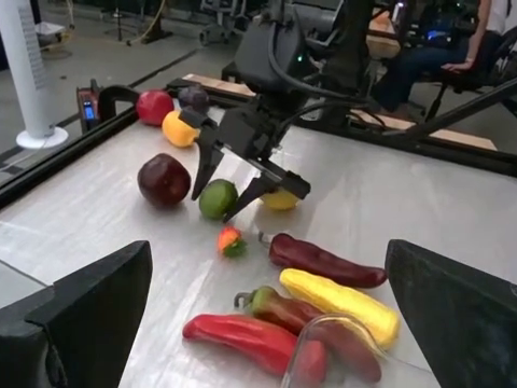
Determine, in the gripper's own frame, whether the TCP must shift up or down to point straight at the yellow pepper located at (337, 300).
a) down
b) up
a
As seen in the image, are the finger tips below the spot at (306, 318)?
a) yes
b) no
b
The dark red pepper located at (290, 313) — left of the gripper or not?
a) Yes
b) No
b
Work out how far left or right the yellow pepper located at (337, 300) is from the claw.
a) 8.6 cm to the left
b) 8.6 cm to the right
b
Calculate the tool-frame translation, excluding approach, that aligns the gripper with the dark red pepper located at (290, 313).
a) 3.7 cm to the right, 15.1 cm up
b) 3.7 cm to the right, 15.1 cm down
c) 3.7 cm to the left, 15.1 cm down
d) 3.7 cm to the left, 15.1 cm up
b
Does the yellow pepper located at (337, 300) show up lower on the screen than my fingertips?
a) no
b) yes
b
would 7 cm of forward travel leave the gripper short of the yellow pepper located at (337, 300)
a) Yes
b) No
a
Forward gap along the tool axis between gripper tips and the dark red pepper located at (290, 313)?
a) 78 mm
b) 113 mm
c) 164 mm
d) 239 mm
c
